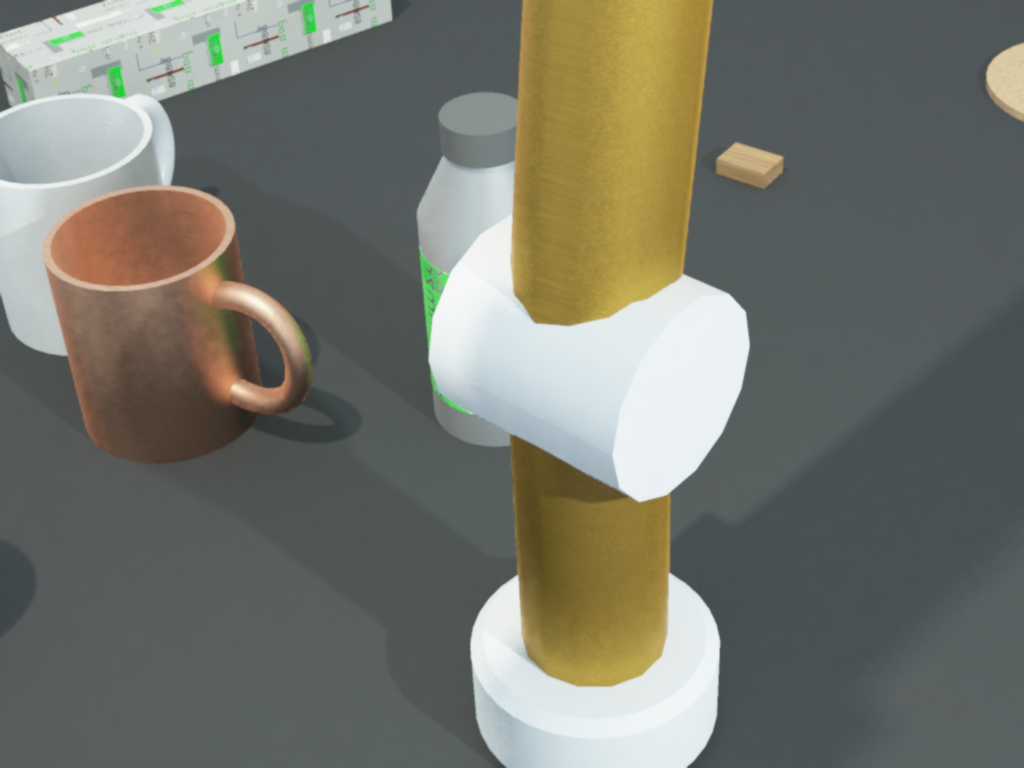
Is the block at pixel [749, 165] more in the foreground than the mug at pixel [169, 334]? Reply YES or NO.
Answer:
NO
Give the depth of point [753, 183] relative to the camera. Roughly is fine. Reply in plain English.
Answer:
Close to 790mm.
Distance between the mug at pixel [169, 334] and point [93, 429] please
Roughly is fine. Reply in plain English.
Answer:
roughly 65mm
